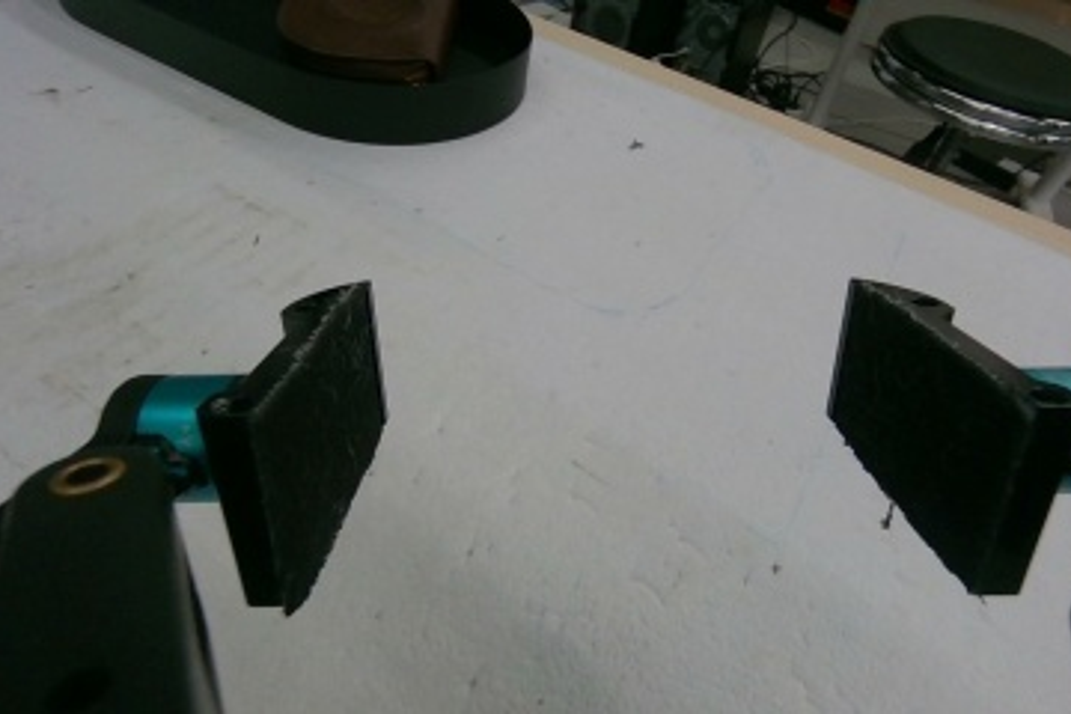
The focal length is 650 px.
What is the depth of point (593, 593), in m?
0.173
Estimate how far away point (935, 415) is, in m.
0.085
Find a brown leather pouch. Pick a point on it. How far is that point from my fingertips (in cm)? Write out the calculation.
Where the fingertips would meet: pixel (606, 394), depth ≈ 11.2 cm
Brown leather pouch: pixel (379, 40), depth ≈ 32.8 cm
Forward = object depth − fingertip depth = 32.8 − 11.2 = 21.6 cm
Right of the fingertips ≈ -9.9 cm
Down from the fingertips ≈ -16.8 cm
Distance = √(forward² + right² + down²) = √(21.6² + (-9.9)² + (-16.8)²) = 29.1 cm
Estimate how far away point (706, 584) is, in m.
0.179
